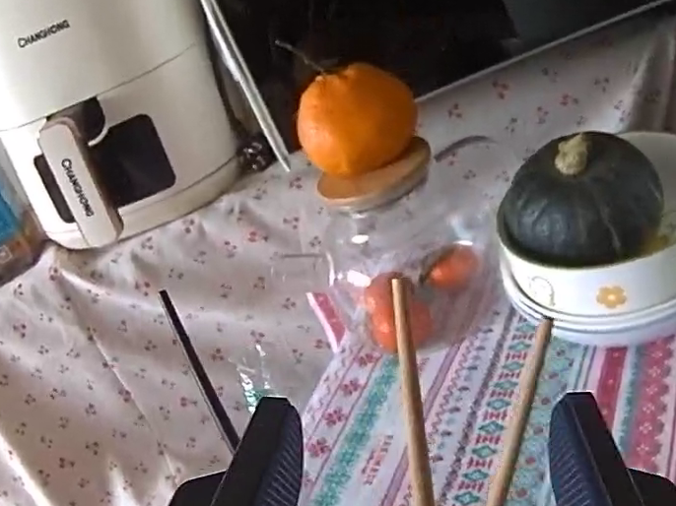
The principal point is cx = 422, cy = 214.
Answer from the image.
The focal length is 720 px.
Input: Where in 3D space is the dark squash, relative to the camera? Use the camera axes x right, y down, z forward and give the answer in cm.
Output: 9.5, -0.9, 42.6
